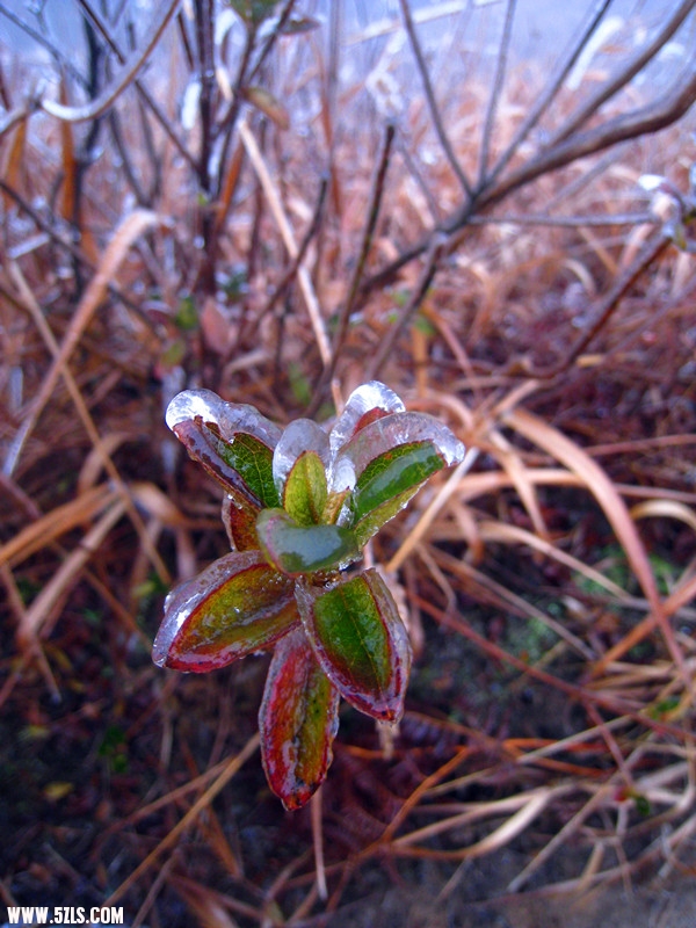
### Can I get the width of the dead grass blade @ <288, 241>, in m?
0.003 m

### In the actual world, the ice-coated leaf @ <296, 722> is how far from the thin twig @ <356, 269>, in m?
0.148 m

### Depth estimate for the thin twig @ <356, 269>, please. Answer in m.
0.245 m

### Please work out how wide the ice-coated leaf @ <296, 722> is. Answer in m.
0.013 m

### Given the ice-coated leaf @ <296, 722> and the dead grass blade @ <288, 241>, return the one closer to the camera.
the ice-coated leaf

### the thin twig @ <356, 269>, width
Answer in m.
0.003 m

